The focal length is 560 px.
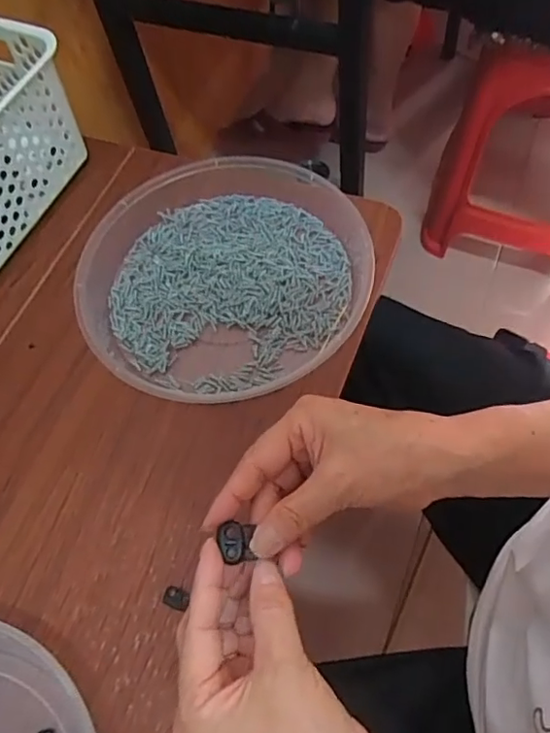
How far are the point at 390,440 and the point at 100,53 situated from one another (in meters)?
0.82

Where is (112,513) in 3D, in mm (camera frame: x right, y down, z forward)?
(-117, 106, 409)

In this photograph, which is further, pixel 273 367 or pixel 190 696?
pixel 273 367

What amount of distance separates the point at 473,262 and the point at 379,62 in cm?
44.1

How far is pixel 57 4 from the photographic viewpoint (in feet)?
2.59

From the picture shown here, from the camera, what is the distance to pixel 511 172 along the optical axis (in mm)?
1258

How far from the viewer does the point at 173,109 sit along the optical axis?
1.24 m

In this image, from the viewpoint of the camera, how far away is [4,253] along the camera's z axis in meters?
0.51

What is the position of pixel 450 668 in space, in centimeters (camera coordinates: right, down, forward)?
(14.6, 25.2, 45.4)

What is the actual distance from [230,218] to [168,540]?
0.28 meters

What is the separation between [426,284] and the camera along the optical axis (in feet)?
3.69

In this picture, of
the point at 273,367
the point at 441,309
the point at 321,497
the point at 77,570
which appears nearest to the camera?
the point at 321,497

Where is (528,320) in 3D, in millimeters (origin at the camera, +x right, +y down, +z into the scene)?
(500, -90, 1085)

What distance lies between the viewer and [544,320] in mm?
1080

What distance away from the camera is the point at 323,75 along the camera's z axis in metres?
1.07

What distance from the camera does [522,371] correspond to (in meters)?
0.52

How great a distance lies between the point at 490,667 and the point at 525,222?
829 millimetres

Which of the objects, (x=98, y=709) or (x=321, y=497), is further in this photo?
(x=98, y=709)

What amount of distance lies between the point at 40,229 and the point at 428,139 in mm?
1107

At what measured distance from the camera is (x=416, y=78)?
1391 millimetres

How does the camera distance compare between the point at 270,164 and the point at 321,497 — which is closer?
the point at 321,497

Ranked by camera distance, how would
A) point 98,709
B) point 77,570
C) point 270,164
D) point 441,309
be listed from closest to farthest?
point 98,709
point 77,570
point 270,164
point 441,309

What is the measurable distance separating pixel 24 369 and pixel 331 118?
898 millimetres
